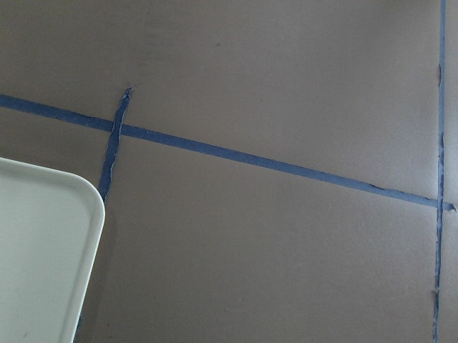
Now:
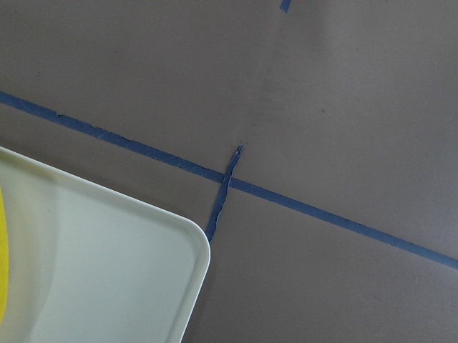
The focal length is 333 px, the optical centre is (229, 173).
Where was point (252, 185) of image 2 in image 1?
[147, 130]
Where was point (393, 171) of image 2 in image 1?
[297, 103]
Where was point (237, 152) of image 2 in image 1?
[126, 96]
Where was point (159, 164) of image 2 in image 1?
[32, 117]
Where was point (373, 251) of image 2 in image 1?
[284, 185]
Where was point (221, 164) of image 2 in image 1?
[108, 111]
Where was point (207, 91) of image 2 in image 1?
[81, 29]
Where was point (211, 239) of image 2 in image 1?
[106, 194]
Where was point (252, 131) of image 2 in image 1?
[141, 71]
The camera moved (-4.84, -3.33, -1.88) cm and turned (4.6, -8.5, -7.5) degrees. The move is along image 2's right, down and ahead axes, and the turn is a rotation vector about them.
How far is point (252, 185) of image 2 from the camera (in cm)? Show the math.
In image 1: (147, 130)
Lens distortion: small
With the camera's turn undone = (147, 130) rotated by (-4.6, 8.5, 7.5) degrees = (203, 151)
Parallax in x = 203 - 252 = -49 px
Pixels from centre = 203 - 229 = -26 px
Depth = (focal length * move right - pixels from centre * move ahead) / parallax = (333 * (-4.84) - (-26) * (-1.88)) / (-49) = (-1611.72 - 48.88) / (-49) = -1660.6 / (-49) = 33.9 cm
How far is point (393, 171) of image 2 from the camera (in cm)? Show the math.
In image 1: (297, 103)
Lens distortion: small
With the camera's turn undone = (297, 103) rotated by (-4.6, 8.5, 7.5) degrees = (356, 141)
Parallax in x = 356 - 393 = -37 px
Pixels from centre = 356 - 229 = 127 px
Depth = (focal length * move right - pixels from centre * move ahead) / parallax = (333 * (-4.84) - 127 * (-1.88)) / (-37) = (-1611.72 - (-238.76)) / (-37) = -1372.96 / (-37) = 37.1 cm
